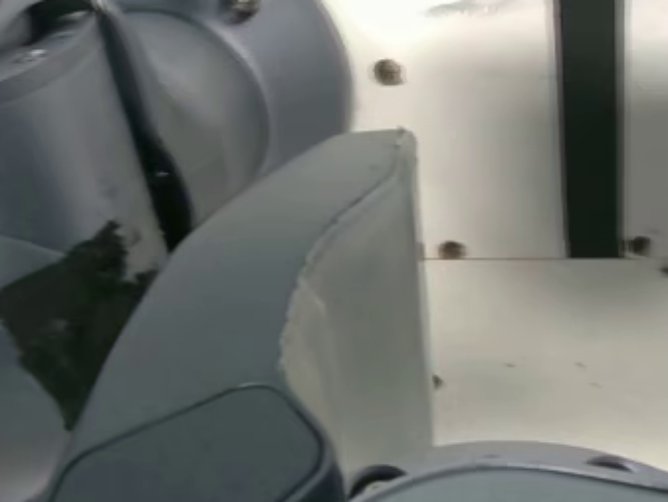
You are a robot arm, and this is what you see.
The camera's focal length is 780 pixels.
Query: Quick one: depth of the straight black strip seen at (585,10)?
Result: 21.5 centimeters
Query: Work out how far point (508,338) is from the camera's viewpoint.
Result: 29.4 centimeters
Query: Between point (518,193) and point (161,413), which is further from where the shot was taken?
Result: point (518,193)
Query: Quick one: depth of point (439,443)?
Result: 33.8 centimeters
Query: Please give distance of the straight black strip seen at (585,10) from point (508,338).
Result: 13.0 centimeters
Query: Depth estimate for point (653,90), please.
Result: 22.3 centimeters
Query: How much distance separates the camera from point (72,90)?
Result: 15.2 centimeters
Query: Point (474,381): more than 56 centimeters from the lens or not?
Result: nope
